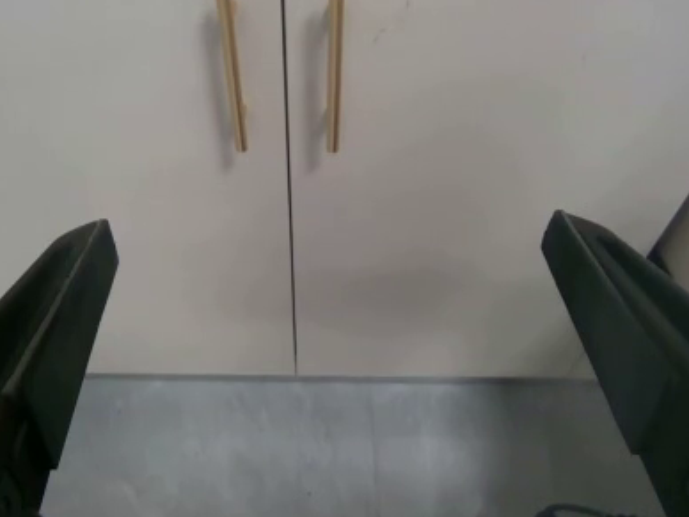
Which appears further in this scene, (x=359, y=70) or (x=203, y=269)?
(x=203, y=269)

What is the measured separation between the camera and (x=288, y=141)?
1.735 ft

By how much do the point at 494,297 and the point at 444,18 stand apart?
1.248ft

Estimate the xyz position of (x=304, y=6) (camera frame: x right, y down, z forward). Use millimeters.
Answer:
(-32, -189, 432)

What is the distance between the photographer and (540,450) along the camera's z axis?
0.920m

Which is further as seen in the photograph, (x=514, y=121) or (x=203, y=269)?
(x=203, y=269)

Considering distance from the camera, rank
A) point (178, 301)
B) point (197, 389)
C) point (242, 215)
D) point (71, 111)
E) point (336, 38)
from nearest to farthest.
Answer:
point (336, 38), point (71, 111), point (242, 215), point (178, 301), point (197, 389)

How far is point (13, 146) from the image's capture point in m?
0.511

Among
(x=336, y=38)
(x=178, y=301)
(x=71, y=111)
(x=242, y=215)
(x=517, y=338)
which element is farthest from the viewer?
(x=517, y=338)

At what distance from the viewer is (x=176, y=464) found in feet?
2.818

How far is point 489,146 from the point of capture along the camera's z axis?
0.549 m

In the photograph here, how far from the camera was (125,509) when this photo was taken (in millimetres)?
809

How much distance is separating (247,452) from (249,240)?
410mm

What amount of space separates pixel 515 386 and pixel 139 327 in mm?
618

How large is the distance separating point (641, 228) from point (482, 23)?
32.2 centimetres

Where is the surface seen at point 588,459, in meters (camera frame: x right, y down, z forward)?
(0.367, 0.306, 0.916)

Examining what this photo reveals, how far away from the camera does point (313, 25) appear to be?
0.445 m

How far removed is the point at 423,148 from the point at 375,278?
7.65 inches

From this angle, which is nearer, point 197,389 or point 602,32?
point 602,32

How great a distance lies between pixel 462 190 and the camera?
58.8 centimetres

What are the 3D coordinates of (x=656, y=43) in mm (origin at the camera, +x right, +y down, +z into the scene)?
(243, -169, 480)

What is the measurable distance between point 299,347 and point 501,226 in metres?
0.326

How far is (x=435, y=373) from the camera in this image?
0.873 m
